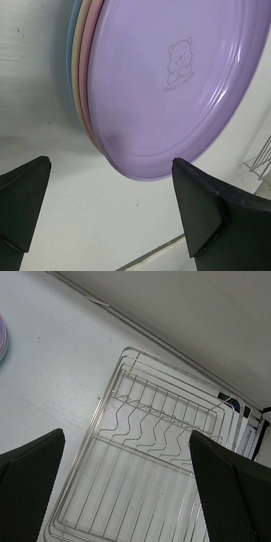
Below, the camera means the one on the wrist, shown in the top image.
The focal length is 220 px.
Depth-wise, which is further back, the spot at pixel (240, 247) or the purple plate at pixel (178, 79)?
purple plate at pixel (178, 79)
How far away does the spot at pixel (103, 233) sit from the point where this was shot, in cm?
33.0
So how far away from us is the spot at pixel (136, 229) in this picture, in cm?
39.7
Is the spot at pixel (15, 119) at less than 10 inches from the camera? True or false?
True
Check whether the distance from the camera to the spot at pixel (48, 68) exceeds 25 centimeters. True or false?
False
